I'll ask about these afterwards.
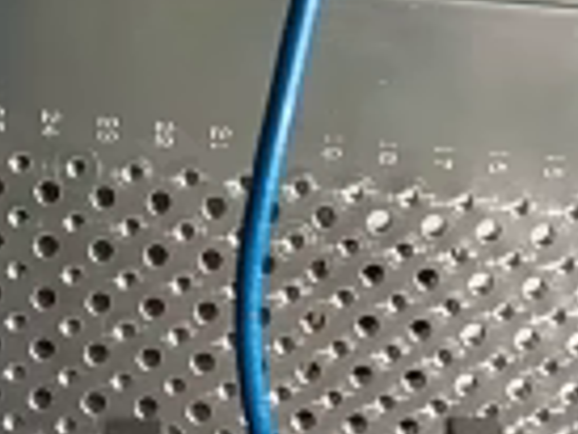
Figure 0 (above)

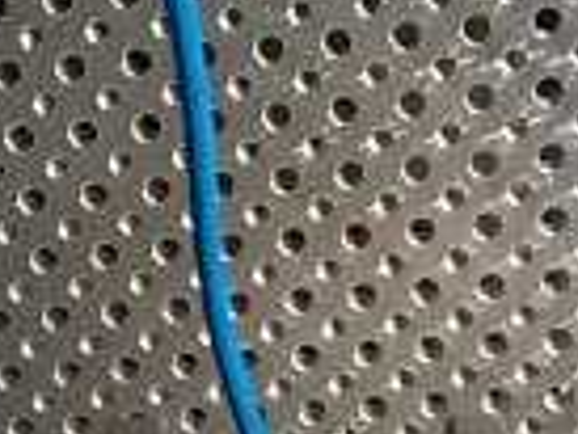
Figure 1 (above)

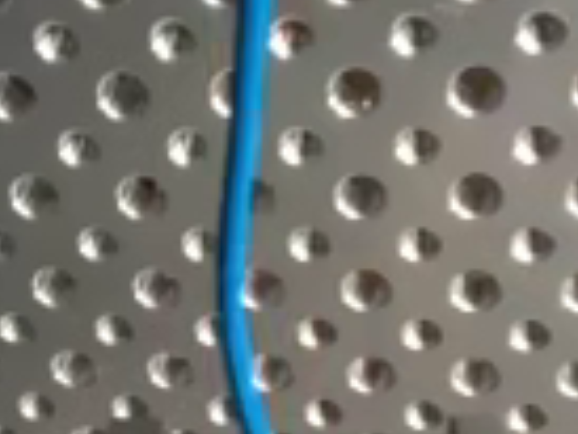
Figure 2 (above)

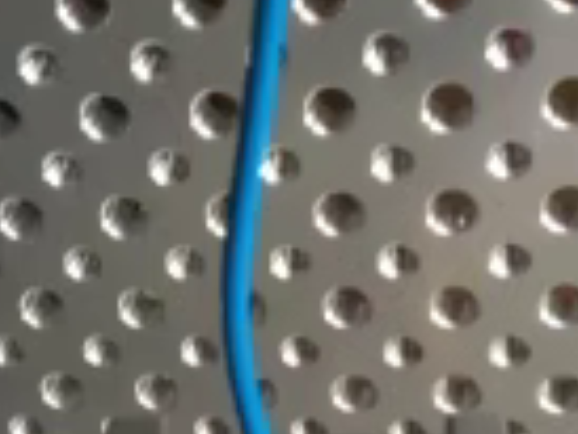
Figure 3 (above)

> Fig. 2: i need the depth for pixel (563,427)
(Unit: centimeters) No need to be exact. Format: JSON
{"estimate_cm": 24}
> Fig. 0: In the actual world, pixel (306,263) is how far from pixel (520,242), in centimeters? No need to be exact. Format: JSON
{"estimate_cm": 8}
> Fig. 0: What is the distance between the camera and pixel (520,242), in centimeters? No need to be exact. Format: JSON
{"estimate_cm": 46}
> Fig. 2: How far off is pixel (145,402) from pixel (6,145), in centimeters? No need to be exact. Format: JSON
{"estimate_cm": 6}
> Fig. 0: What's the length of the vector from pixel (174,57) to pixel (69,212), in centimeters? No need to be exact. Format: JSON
{"estimate_cm": 7}
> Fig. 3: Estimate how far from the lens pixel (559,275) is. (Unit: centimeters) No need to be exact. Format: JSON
{"estimate_cm": 23}
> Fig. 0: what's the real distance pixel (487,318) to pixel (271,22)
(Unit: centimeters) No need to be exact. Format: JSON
{"estimate_cm": 13}
